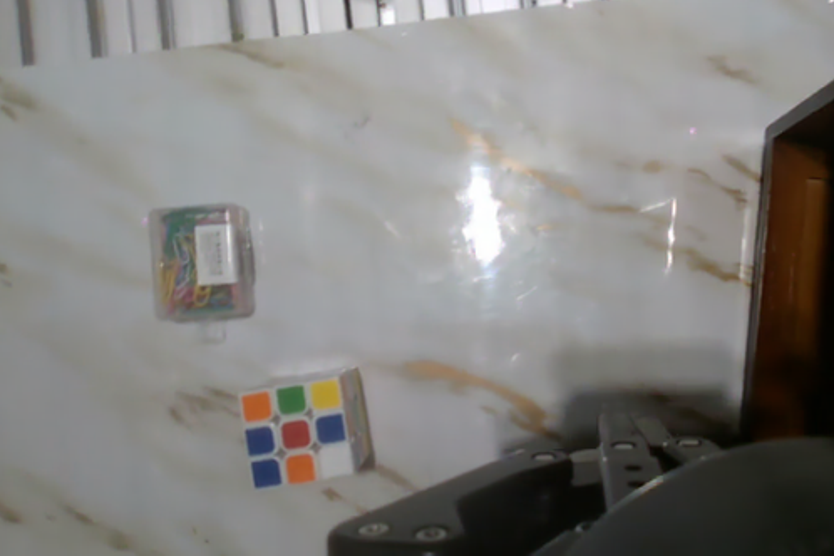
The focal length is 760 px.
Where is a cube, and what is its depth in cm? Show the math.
Pixel: (308, 441)
Edges: (244, 438), (367, 419)
Apparent size = √((367 − 244)² + (438 − 419)²) = 124 px
True size ≈ 6.9 cm
Distance = focal length × true size ÷ apparent size = 760 × 6.9 ÷ 124 = 42.3 cm
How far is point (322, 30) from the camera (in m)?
0.48
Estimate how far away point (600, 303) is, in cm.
46.5
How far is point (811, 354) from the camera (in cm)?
44.8
